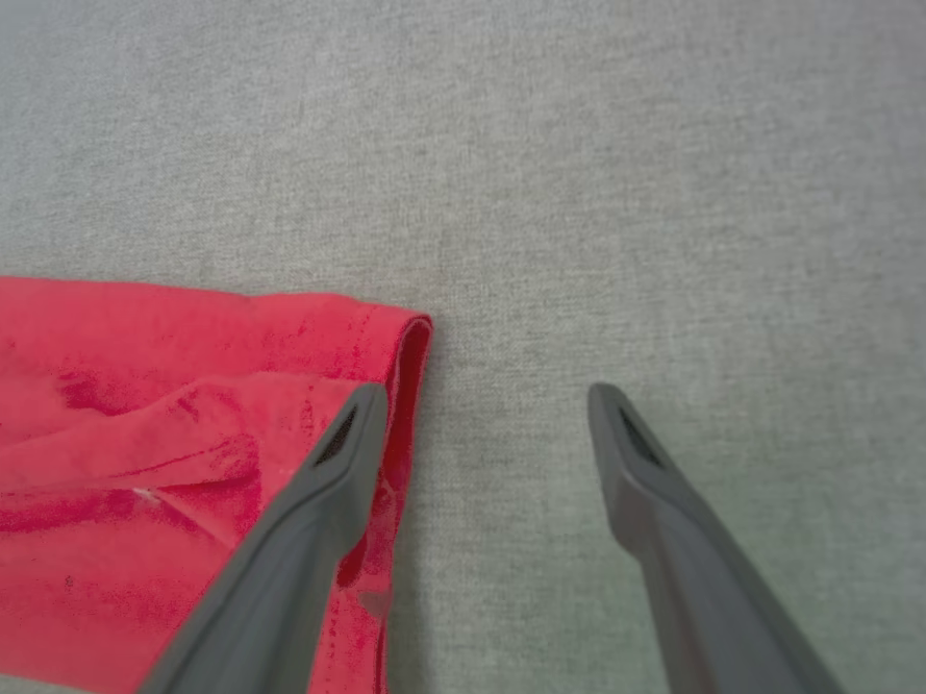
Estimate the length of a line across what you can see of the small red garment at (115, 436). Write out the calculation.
Physical size ≈ 12.9 cm
Edges: (102, 692), (124, 283)
Size in the image = √((124 - 102)² + (692 - 283)²) = 410 px
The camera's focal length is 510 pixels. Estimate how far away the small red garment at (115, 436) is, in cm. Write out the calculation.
Distance from the camera = focal length · physical size / size in the image = 510 · 12.9 / 410 = 16.0 cm
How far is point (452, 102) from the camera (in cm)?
16.6
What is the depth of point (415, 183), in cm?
16.2
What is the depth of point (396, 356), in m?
0.136
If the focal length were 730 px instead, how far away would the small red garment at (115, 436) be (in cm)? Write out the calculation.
Distance from the camera = focal length · physical size / size in the image = 730 · 12.9 / 410 = 23.0 cm
